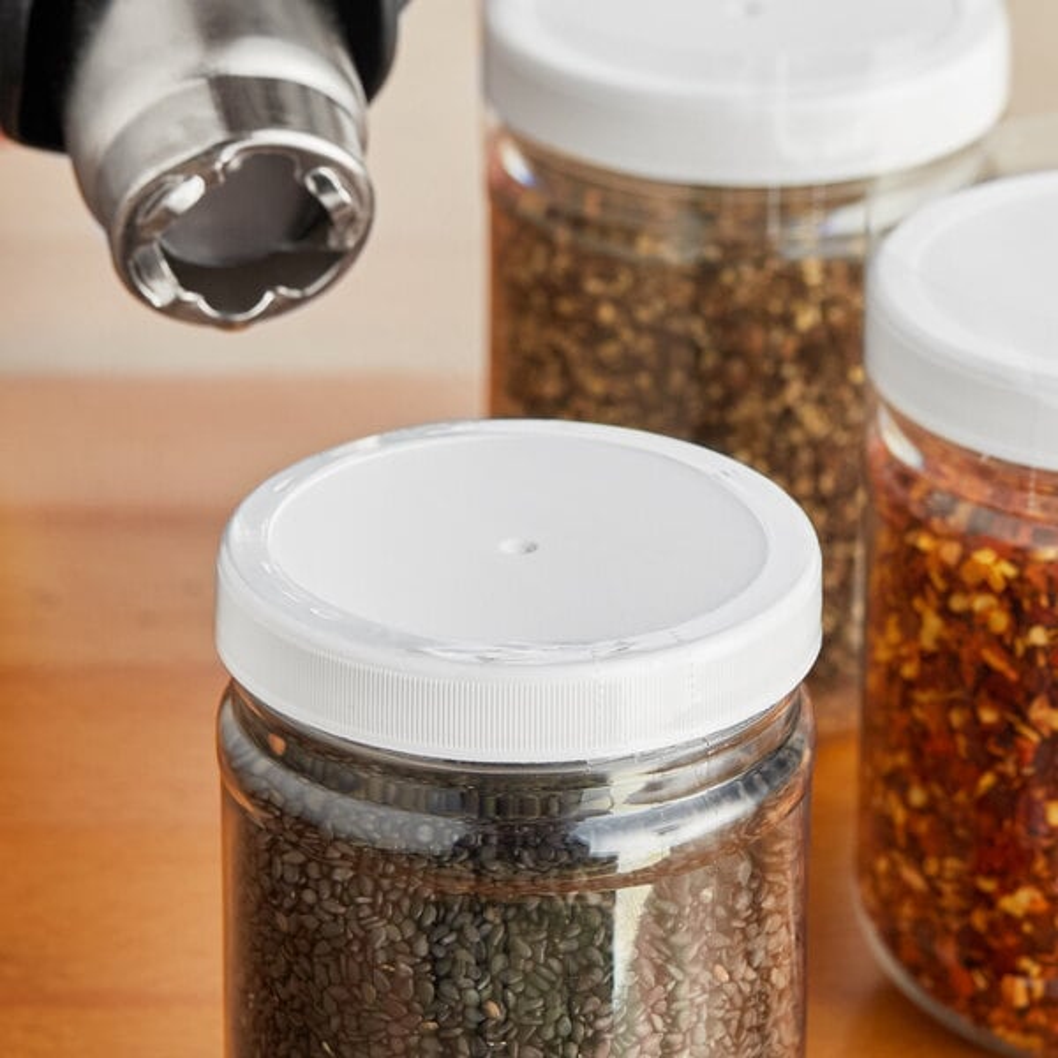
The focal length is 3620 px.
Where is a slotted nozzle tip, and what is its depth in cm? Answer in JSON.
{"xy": [244, 230], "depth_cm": 45.2}
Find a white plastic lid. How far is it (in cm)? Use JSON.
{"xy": [519, 595], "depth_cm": 40.4}
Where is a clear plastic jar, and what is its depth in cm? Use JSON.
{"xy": [514, 752], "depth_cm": 38.8}
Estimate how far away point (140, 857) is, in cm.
50.7
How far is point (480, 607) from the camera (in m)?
0.401
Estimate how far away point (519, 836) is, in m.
0.396
